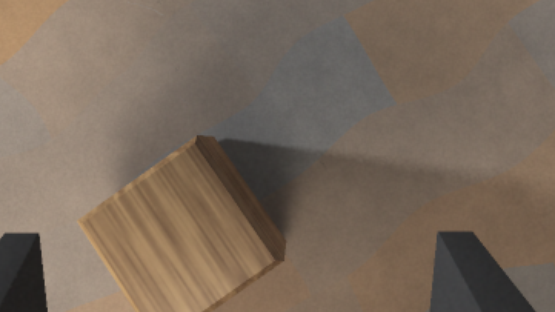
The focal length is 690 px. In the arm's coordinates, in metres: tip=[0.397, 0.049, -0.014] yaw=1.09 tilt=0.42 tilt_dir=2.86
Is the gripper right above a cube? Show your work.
Cube: pixel (183, 237)
Spot straight below the gripper: (252, 243)
Gap right in the picture: about -0.016 m
Gap up in the picture: about 0.002 m
Picture right, in the arm's axes = (cos(yaw), sin(yaw)) = (cos(1.09), sin(1.09)) = (0.462, 0.887)
Picture up, in the arm's axes = (-sin(yaw), cos(yaw)) = (-0.887, 0.462)
Move = gap right * picture right + gap up * picture up = -0.016 * (0.462, 0.887) + 0.002 * (-0.887, 0.462) = (-0.009, -0.013) m
Goal = tip + move = (0.397, 0.049) + (-0.009, -0.013) = (0.388, 0.036) m
Distance to move = sqrt((-0.009)^2 + (-0.013)^2) = 0.016 m
Lined up (within 0.02 m)? 0.016 < 0.02, so yes
